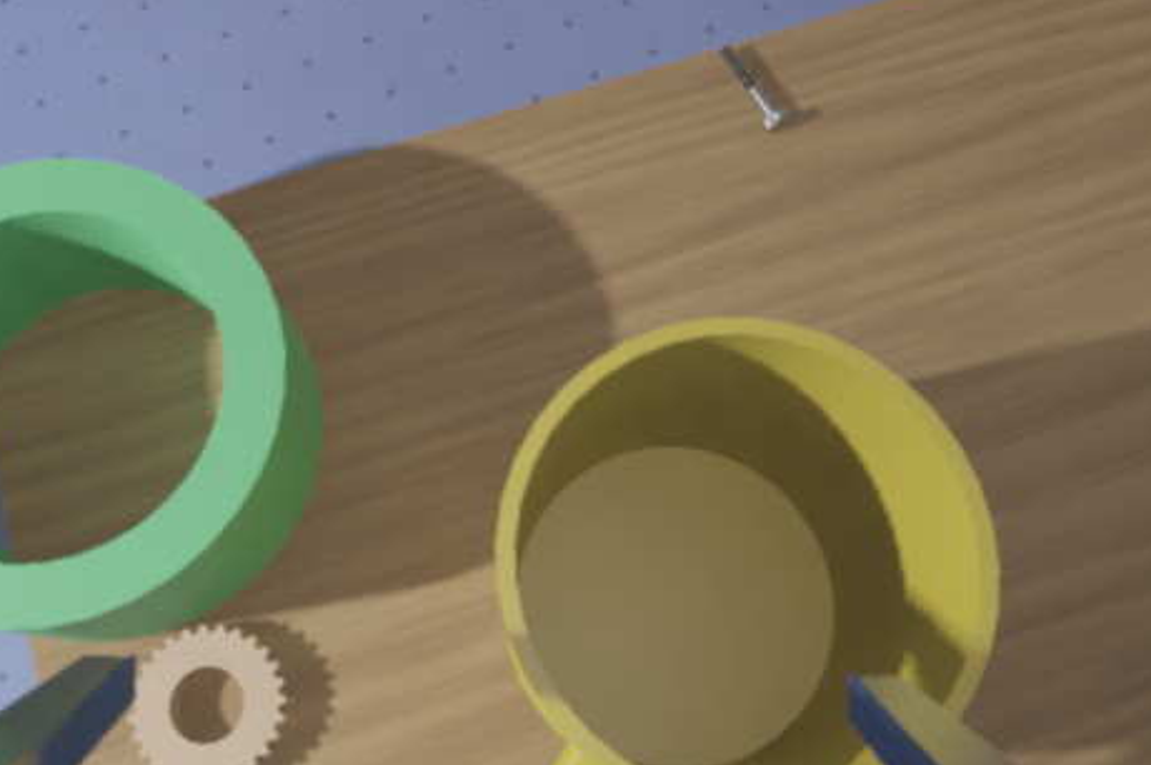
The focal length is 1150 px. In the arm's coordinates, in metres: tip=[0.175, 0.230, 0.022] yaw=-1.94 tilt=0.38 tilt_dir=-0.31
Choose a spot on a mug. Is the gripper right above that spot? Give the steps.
Mug: at (739, 561)
Where the gripper would land: (504, 693)
Error right in the picture ≈ 0.054 m
Error up in the picture ≈ 0.032 m
Picture right, in the arm's axes = (cos(yaw), sin(yaw)) = (cos(-1.94), sin(-1.94)) = (-0.361, -0.933)
Picture up, in the arm's axes = (-sin(yaw), cos(yaw)) = (0.933, -0.361)
Move = error right · picture right + error up · picture up = 0.054 · (-0.361, -0.933) + 0.032 · (0.933, -0.361) = (0.010, -0.062) m
Goal = tip + move = (0.175, 0.230) + (0.010, -0.062) = (0.185, 0.168) m
Distance to move = √(0.010² + (-0.062)²) = 0.063 m
Lined up (within 0.02 m)? 0.063 ≥ 0.02, so no
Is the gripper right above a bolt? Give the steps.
Bolt: at (756, 93)
Where the gripper would land: (504, 693)
Error right in the picture ≈ 0.062 m
Error up in the picture ≈ 0.155 m
Picture right, in the arm's axes = (cos(yaw), sin(yaw)) = (cos(-1.94), sin(-1.94)) = (-0.361, -0.933)
Picture up, in the arm's axes = (-sin(yaw), cos(yaw)) = (0.933, -0.361)
Move = error right · picture right + error up · picture up = 0.062 · (-0.361, -0.933) + 0.155 · (0.933, -0.361) = (0.122, -0.114) m
Goal = tip + move = (0.175, 0.230) + (0.122, -0.114) = (0.297, 0.116) m
Distance to move = √(0.122² + (-0.114)²) = 0.167 m
Lined up (within 0.02 m)? 0.167 ≥ 0.02, so no
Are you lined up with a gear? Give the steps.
Gear: at (166, 701)
Where the gripper would land: (504, 693)
Error right in the picture ≈ -0.076 m
Error up in the picture ≈ -0.004 m
Picture right, in the arm's axes = (cos(yaw), sin(yaw)) = (cos(-1.94), sin(-1.94)) = (-0.361, -0.933)
Picture up, in the arm's axes = (-sin(yaw), cos(yaw)) = (0.933, -0.361)
Move = error right · picture right + error up · picture up = -0.076 · (-0.361, -0.933) + (-0.004) · (0.933, -0.361) = (0.024, 0.072) m
Goal = tip + move = (0.175, 0.230) + (0.024, 0.072) = (0.199, 0.302) m
Distance to move = √(0.024² + 0.072²) = 0.076 m
Lined up (within 0.02 m)? 0.076 ≥ 0.02, so no
